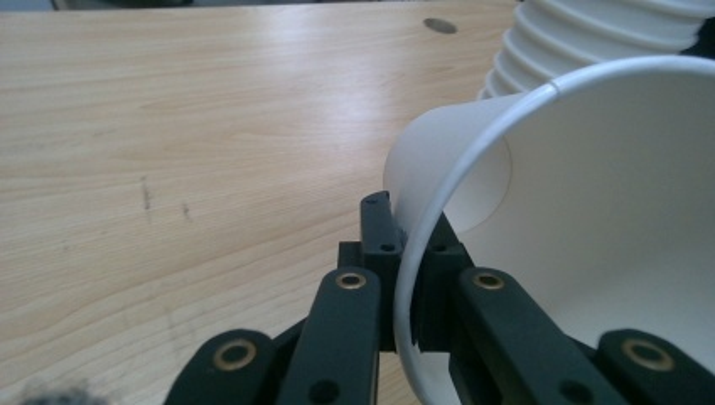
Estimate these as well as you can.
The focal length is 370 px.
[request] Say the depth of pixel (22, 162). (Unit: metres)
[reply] 0.235 m
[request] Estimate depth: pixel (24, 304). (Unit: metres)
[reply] 0.179 m
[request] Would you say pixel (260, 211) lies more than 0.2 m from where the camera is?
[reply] yes
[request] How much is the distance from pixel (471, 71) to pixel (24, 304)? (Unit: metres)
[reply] 0.439 m
